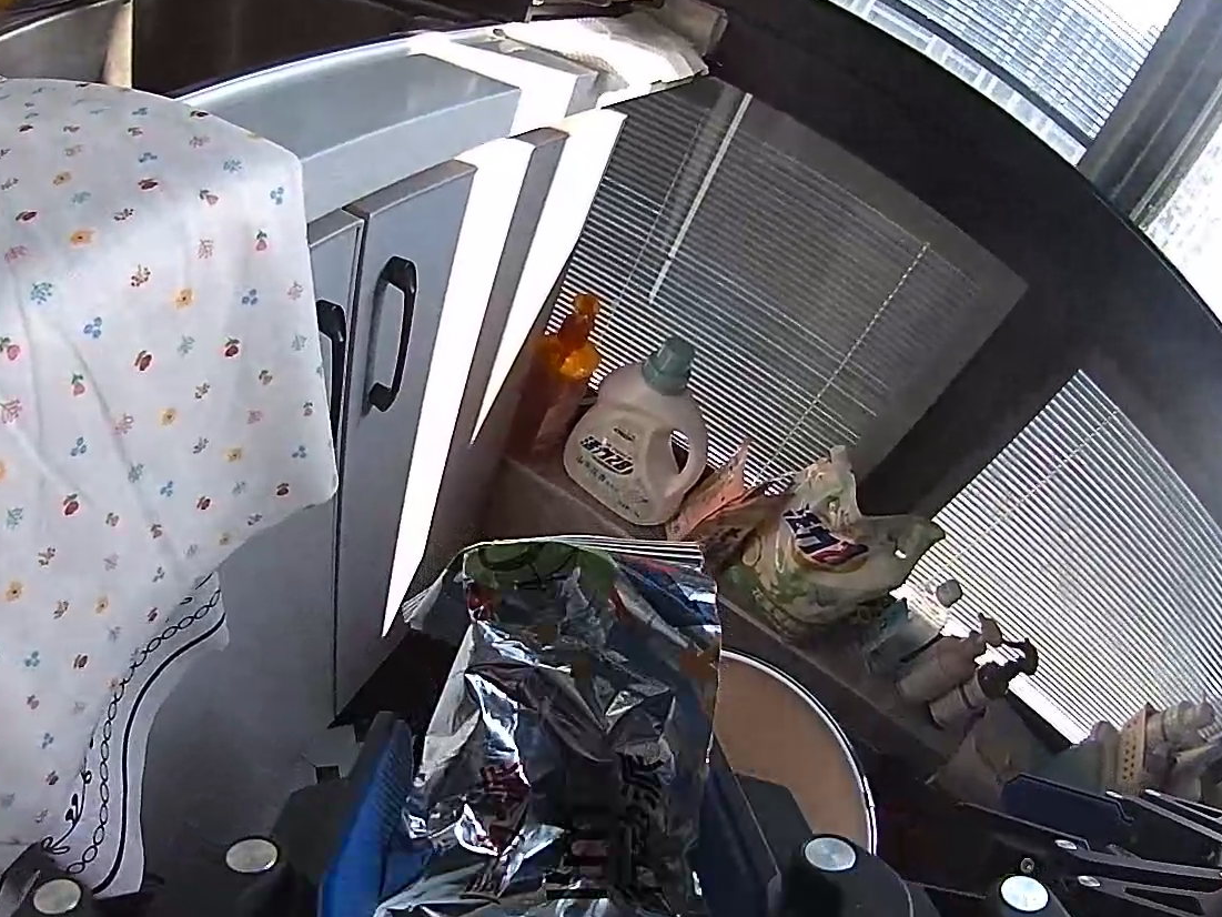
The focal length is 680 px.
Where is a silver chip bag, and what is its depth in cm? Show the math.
Pixel: (546, 843)
Opposite edges: (421, 757), (706, 762)
Size in pixels = sqrt((706 - 421)**2 + (762 - 757)**2) = 285 px
True size ~ 4.4 cm
Depth = focal length * true size / size in pixels = 680 * 4.4 / 285 = 10.5 cm
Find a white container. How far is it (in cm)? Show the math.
Pixel: (620, 456)
Opposite edges: (598, 393), (705, 462)
Size in pixels = sqrt((705 - 598)**2 + (462 - 393)**2) = 127 px
True size ~ 15.3 cm
Depth = focal length * true size / size in pixels = 680 * 15.3 / 127 = 81.9 cm
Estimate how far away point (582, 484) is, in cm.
88.8
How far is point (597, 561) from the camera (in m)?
0.119
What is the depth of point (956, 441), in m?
0.676
